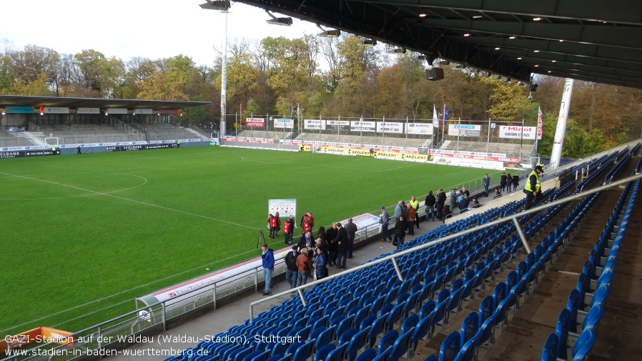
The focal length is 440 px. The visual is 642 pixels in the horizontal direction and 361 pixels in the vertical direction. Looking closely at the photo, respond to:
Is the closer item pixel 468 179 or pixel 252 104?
pixel 468 179

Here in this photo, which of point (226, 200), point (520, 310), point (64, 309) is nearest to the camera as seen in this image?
point (520, 310)

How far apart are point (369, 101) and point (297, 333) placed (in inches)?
2579

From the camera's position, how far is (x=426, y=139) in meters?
51.4

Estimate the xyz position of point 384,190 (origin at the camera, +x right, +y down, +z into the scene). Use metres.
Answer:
(4.02, 0.63, 27.55)

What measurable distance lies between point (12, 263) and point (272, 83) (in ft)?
219

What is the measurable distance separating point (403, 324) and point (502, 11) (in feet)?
20.2

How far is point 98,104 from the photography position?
176ft

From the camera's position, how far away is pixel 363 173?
35.6m

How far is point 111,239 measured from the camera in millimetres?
16531

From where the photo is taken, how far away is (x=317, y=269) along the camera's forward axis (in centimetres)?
1098

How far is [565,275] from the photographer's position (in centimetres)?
745

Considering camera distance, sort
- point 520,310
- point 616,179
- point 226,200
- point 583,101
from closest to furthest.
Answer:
1. point 520,310
2. point 616,179
3. point 226,200
4. point 583,101

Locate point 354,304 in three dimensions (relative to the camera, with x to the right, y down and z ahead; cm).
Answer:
(58, 213, 750)

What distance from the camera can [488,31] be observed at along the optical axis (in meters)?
11.3

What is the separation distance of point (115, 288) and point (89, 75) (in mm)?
79448

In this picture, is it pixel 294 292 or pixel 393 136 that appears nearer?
pixel 294 292

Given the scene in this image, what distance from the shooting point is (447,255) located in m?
9.44

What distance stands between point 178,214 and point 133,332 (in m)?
12.3

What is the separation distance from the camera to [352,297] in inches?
316

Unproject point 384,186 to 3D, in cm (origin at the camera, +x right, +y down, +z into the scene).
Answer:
(422, 38, 2927)

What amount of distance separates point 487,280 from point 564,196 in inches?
383

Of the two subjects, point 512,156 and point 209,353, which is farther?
point 512,156
